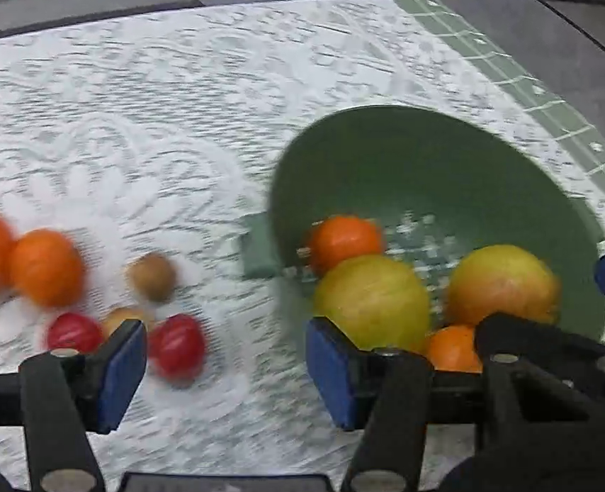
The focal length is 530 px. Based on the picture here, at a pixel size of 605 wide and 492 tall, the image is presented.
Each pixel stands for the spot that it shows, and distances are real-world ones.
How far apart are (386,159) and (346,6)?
332mm

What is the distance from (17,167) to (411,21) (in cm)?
45.9

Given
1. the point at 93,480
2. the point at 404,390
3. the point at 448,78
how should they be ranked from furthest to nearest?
1. the point at 448,78
2. the point at 404,390
3. the point at 93,480

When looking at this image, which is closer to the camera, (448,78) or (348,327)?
(348,327)

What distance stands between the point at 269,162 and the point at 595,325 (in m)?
0.246

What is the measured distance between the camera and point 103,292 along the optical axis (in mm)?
283

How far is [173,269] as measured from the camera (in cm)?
28.3

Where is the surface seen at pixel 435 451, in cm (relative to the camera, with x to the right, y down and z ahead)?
(7.4, 11.1, 26.5)

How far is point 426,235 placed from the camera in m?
0.360

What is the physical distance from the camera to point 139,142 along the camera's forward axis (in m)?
0.365

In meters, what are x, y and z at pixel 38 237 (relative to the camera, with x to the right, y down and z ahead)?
(-0.134, -0.003, 0.247)

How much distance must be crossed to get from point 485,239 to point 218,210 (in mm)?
180

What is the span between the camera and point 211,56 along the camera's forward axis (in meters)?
0.455

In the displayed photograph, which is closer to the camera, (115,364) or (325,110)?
(115,364)

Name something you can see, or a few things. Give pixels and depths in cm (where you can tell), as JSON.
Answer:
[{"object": "yellow-red apple", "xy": [504, 285], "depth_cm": 27.4}, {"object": "kiwi", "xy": [151, 276], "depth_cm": 27.6}, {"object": "green colander", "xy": [436, 163], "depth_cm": 33.6}, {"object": "brownish fruit", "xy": [127, 314]}]

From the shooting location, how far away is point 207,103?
1.346ft

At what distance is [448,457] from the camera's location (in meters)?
0.265

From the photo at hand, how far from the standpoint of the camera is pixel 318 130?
0.288 m
